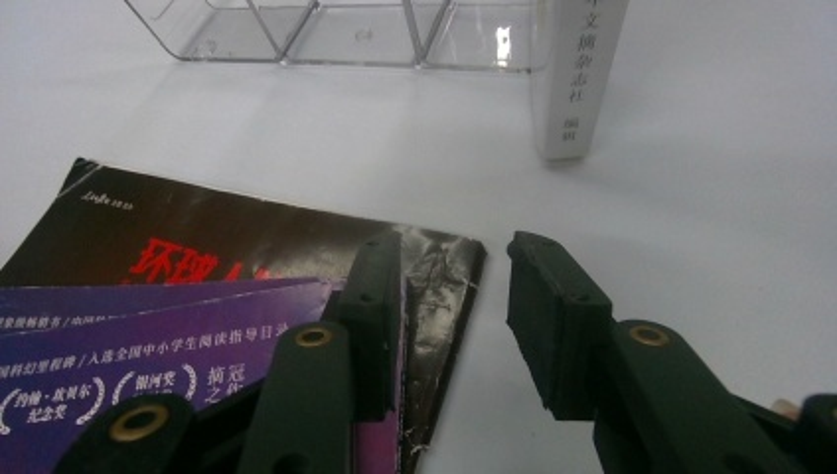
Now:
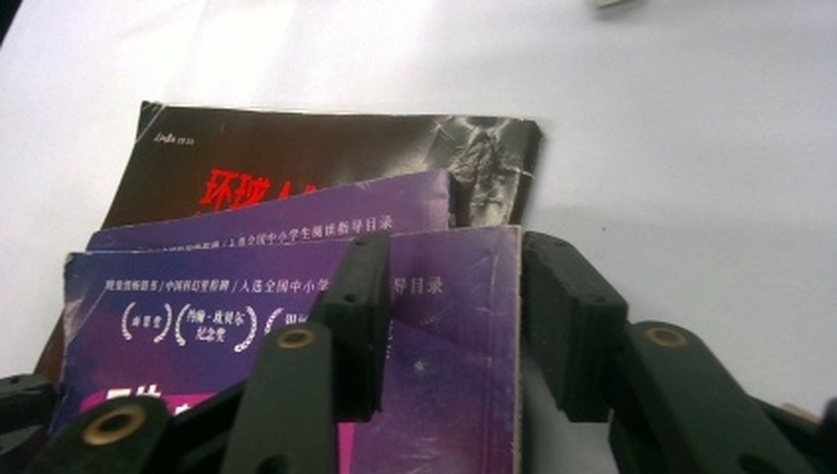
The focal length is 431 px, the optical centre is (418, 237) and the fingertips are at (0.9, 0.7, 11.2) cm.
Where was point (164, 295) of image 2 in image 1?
[73, 371]
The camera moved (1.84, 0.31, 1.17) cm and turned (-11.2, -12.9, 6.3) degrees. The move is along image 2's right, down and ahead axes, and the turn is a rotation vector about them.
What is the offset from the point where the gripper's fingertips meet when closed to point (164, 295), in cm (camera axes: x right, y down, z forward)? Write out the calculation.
Match in image 1: (73, 371)
Lens distortion: small
Without the rotation = (73, 371) rotated by (11.2, 12.9, -6.3) degrees = (229, 297)
Parallax in x = 229 - 164 = 65 px
Pixels from centre = 229 - 418 = -189 px
Depth = (focal length × move right - pixels from centre × move ahead) / parallax = (431 × 1.84 - (-189) × 1.17) / 65 = (793.04 - (-221.13)) / 65 = 1014.17 / 65 = 15.6 cm
Right of the camera = (x - centre x) × depth / focal length = (164 - 418) × 15.6 / 431 = -9.2 cm
Down from the camera = (y - centre y) × depth / focal length = (295 - 237) × 15.6 / 431 = 2.1 cm
Offset = (right, down, depth) - fingertips = (-9.2, 2.1, 15.6) - (0.9, 0.7, 11.2) = (-10.1, 1.4, 4.4) cm
If I closed now, would that point be between the fingertips? no
